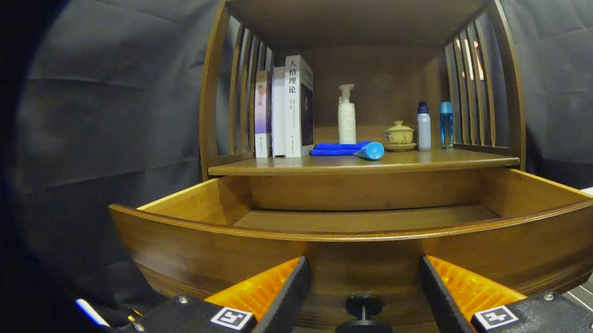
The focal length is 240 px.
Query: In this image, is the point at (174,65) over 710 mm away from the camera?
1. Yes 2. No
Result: 1. Yes
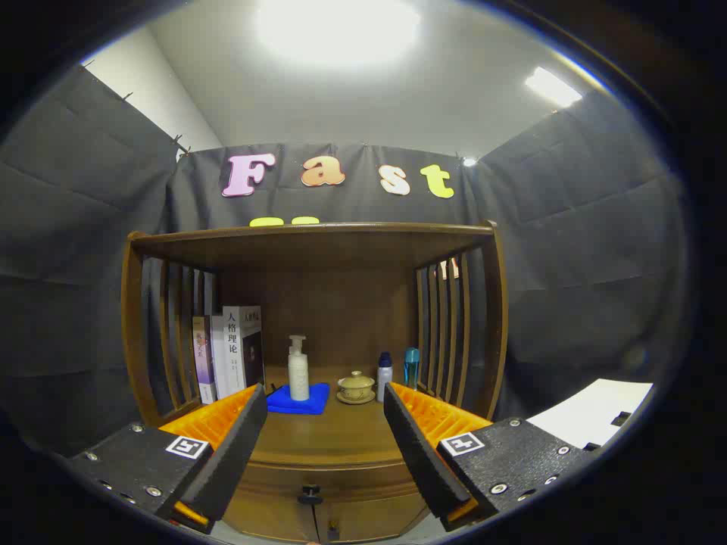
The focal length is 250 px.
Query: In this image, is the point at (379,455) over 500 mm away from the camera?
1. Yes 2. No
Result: 2. No
